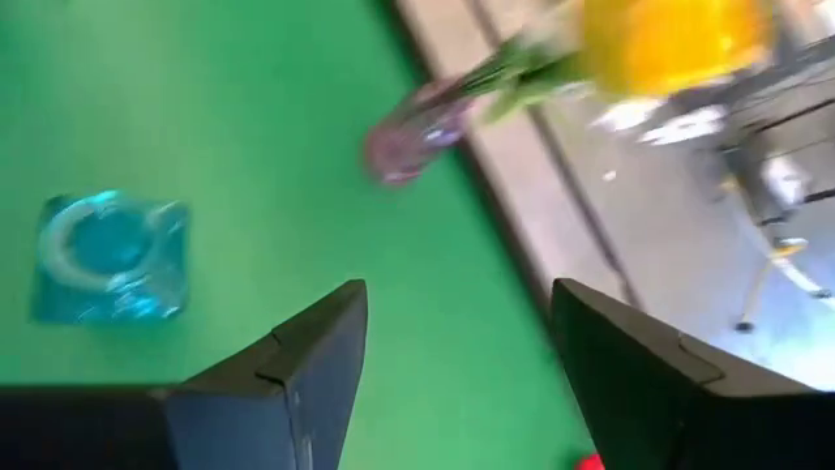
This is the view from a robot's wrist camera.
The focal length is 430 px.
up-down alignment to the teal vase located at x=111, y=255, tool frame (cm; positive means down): 2.7
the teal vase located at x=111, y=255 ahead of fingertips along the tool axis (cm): 9.4
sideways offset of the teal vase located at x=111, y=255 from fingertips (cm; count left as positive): 16.1
